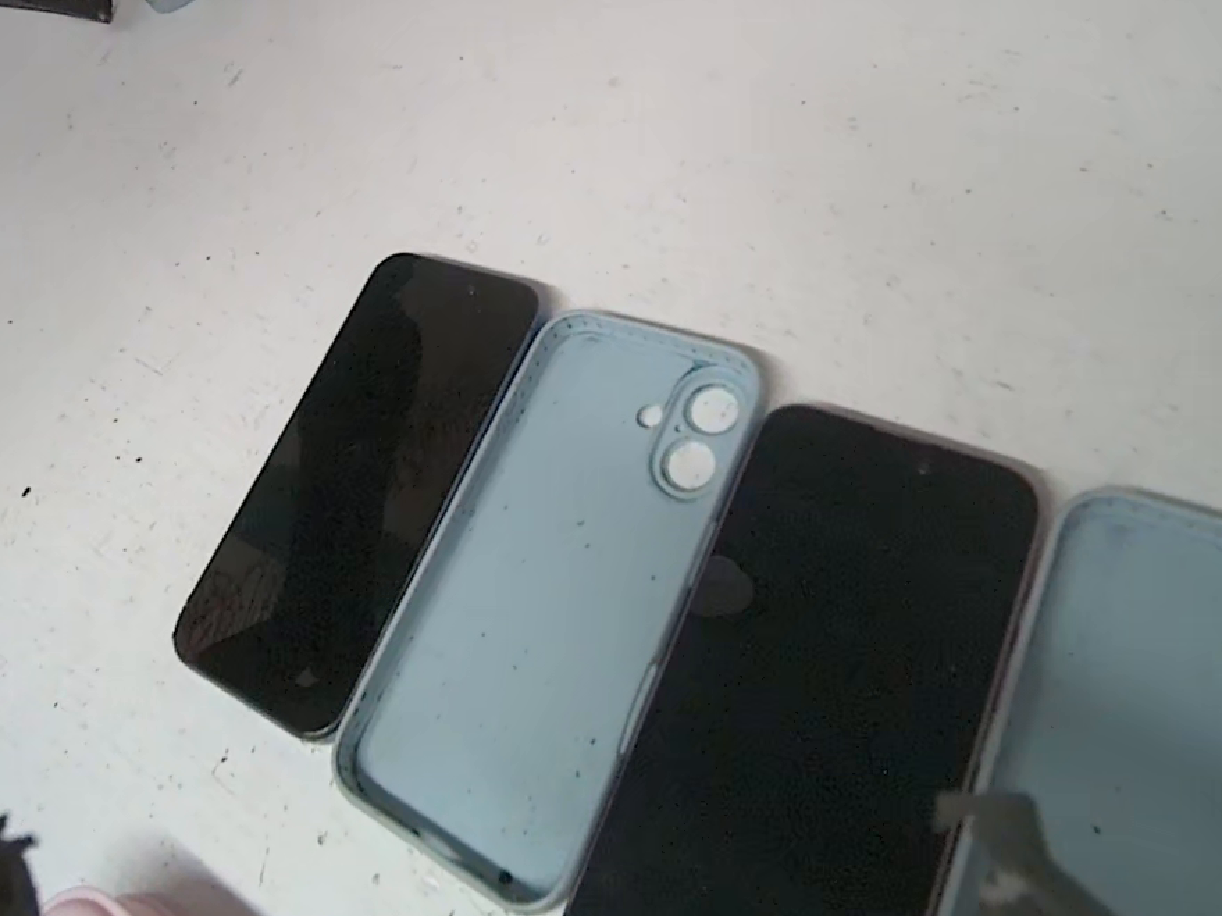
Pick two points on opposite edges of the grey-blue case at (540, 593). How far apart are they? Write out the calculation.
Real span ~ 7.4 cm
Edges: (429, 549), (664, 644)
Apparent span = sqrt((664 - 429)**2 + (644 - 549)**2) = 253 px
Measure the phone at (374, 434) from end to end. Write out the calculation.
Real span ~ 14.4 cm
Edges: (243, 699), (459, 266)
Apparent span = sqrt((459 - 243)**2 + (699 - 266)**2) = 484 px
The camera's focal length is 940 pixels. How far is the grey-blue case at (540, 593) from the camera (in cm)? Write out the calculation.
Distance from the camera = focal length * real span / apparent span = 940 * 7.4 / 253 = 27.5 cm
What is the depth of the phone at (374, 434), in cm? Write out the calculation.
Distance from the camera = focal length * real span / apparent span = 940 * 14.4 / 484 = 28.0 cm
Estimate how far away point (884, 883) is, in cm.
20.3
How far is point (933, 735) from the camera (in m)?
0.21
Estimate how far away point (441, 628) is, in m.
0.27
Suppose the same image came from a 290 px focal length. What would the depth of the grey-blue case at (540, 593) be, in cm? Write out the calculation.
Distance from the camera = focal length * real span / apparent span = 290 * 7.4 / 253 = 8.5 cm
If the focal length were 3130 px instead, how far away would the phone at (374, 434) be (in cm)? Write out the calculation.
Distance from the camera = focal length * real span / apparent span = 3130 * 14.4 / 484 = 93.1 cm
